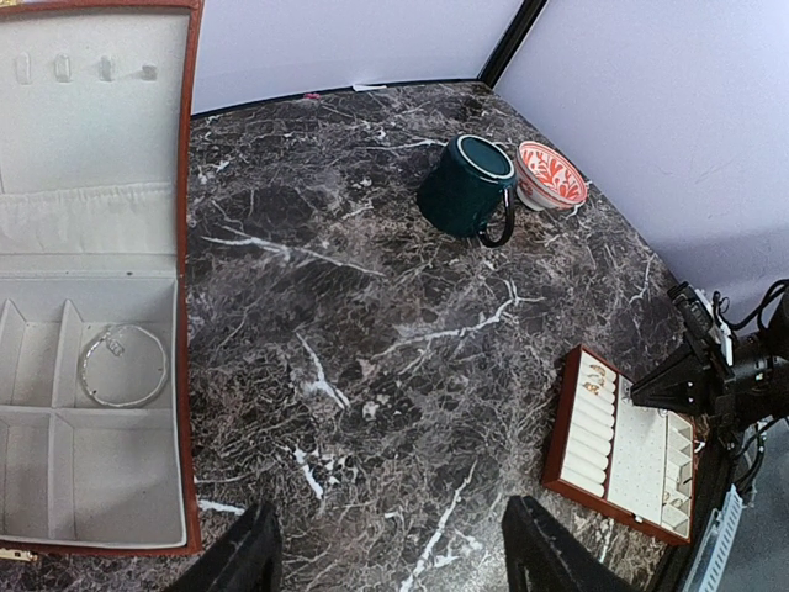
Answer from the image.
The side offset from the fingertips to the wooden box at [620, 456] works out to nine inches right.
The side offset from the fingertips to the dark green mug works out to three inches right.
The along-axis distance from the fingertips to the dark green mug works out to fourteen inches.
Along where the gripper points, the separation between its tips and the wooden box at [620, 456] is eight inches.
